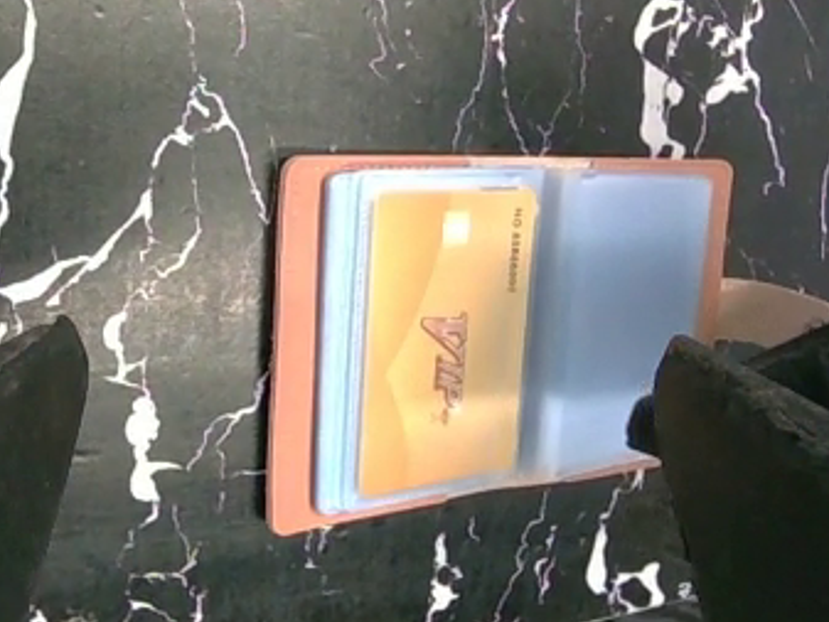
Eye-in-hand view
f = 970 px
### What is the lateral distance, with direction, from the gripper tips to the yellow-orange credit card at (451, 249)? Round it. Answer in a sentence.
The sideways correction needed to align the end effector with the yellow-orange credit card at (451, 249) is 2 centimeters to the right.

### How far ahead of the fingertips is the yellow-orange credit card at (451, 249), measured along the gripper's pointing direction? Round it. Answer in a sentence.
For the fingertips to be even with the yellow-orange credit card at (451, 249), the arm must advance 9 centimeters.

